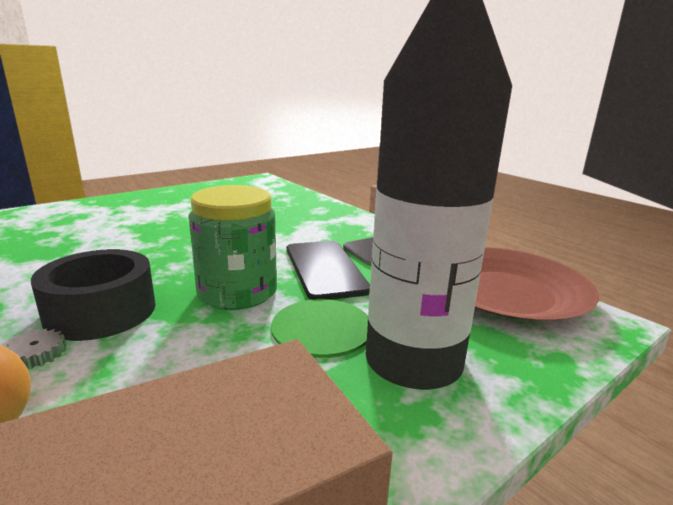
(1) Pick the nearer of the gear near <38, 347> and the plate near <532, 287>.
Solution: The gear.
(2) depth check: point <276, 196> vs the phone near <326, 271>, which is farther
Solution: Point <276, 196>.
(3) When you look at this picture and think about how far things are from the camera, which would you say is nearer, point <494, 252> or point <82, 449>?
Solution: Point <82, 449>.
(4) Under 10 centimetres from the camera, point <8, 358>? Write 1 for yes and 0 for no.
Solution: 0
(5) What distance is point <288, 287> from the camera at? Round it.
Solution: 53 centimetres.
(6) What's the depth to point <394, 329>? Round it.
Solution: 36 centimetres.
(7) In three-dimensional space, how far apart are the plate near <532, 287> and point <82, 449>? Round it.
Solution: 48 centimetres.
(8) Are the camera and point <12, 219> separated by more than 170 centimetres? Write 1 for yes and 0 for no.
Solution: 0
